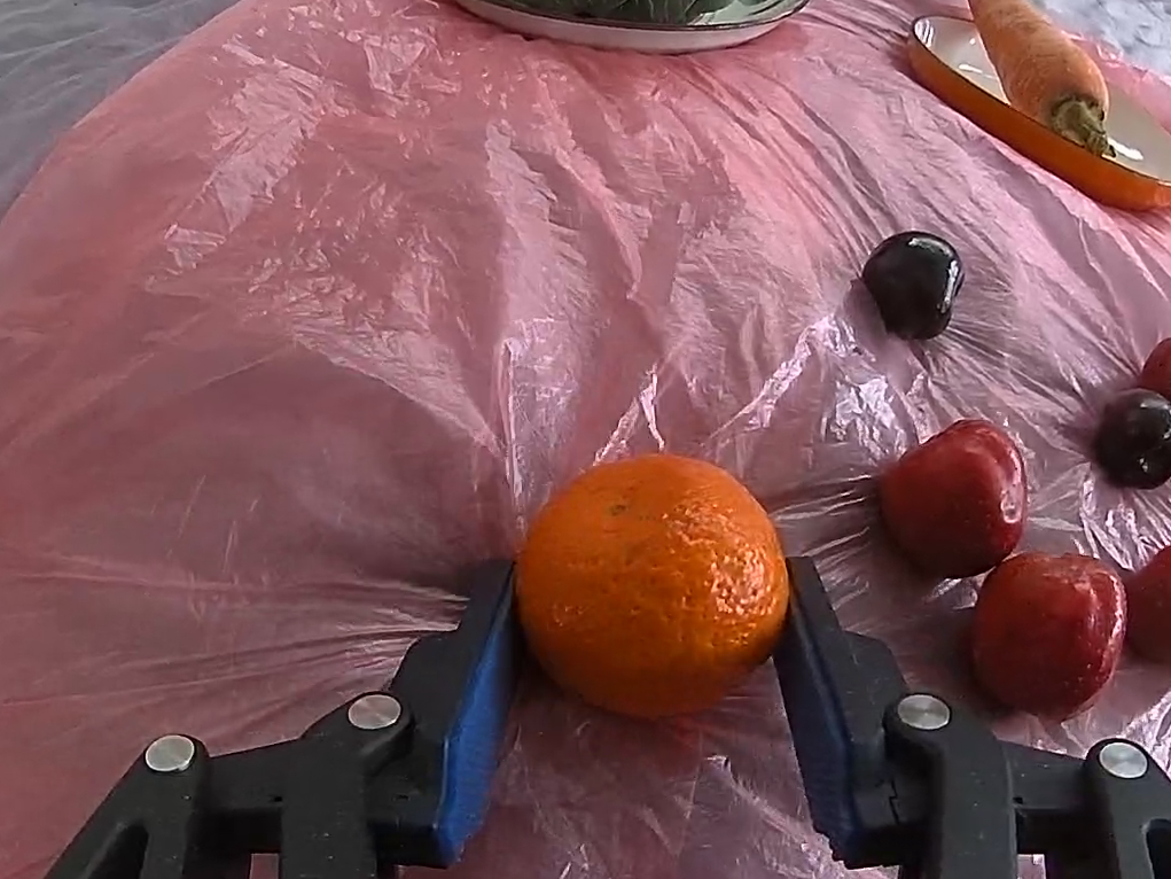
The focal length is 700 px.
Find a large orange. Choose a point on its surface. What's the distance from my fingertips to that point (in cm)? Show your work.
Where the fingertips would meet: pixel (640, 579), depth ≈ 13.1 cm
Large orange: pixel (654, 592), depth ≈ 9.3 cm
Ahead = object depth − fingertip depth = 9.3 − 13.1 = -3.8 cm
Right of the fingertips ≈ 0.2 cm
Down from the fingertips ≈ -0.8 cm
Total distance = √(ahead² + right² + down²) = √((-3.8)² + 0.2² + (-0.8)²) = 3.9 cm
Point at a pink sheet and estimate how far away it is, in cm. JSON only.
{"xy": [374, 265], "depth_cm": 13.7}
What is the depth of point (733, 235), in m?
0.17
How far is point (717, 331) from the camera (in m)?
0.15
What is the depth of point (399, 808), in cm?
6.3
